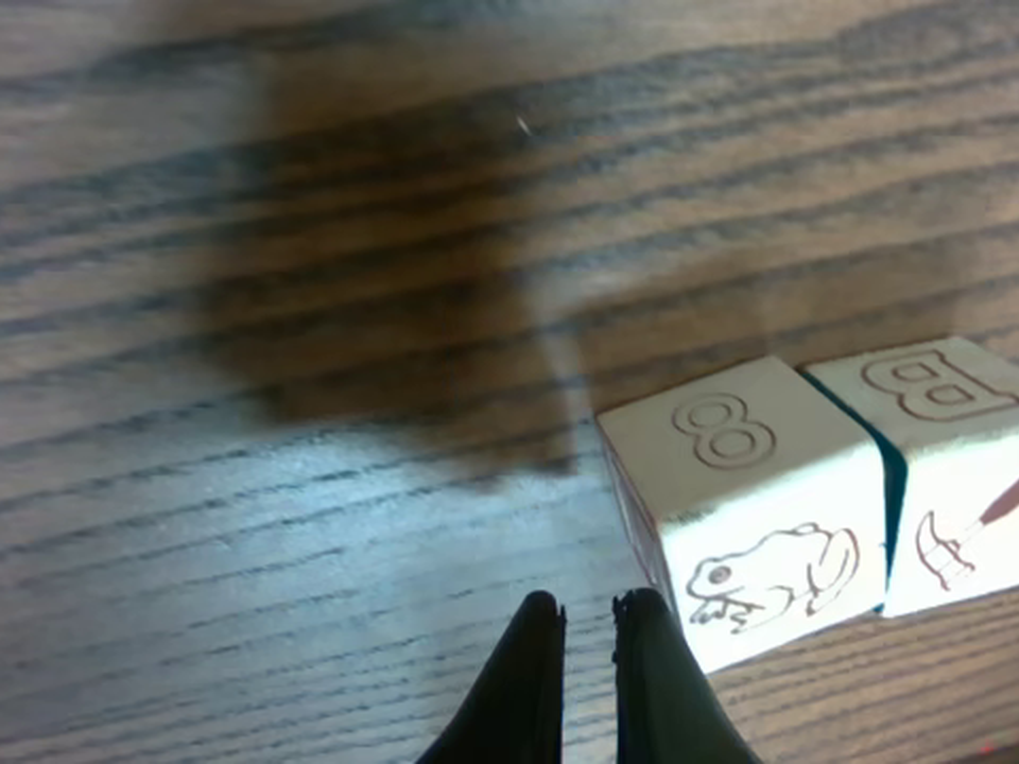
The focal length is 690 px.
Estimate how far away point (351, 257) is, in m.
0.09
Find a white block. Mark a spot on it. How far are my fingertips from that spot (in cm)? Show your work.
Where the fingertips would meet: pixel (572, 627), depth ≈ 9.5 cm
White block: pixel (744, 463), depth ≈ 9.0 cm
Ahead = object depth − fingertip depth = 9.0 − 9.5 = -0.5 cm
Right of the fingertips ≈ 2.2 cm
Down from the fingertips ≈ -2.3 cm
Total distance = √(ahead² + right² + down²) = √((-0.5)² + 2.2² + (-2.3)²) = 3.2 cm
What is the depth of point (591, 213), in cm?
9.4
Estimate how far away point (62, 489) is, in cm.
9.4
